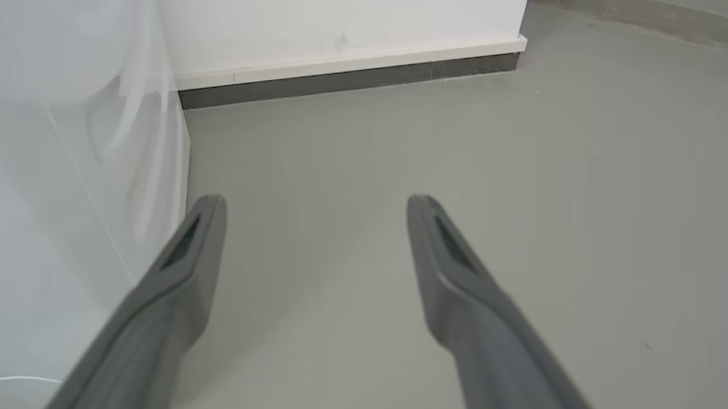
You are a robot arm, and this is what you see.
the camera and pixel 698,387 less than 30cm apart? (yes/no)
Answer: No.
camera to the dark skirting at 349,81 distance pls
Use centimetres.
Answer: 92.5cm.
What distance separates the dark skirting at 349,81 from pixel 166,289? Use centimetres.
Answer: 88.3cm.
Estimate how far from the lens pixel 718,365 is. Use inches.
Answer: 22.5in.
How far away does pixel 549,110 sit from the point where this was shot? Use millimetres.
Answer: 915mm.
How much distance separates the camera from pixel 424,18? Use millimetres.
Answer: 869mm.
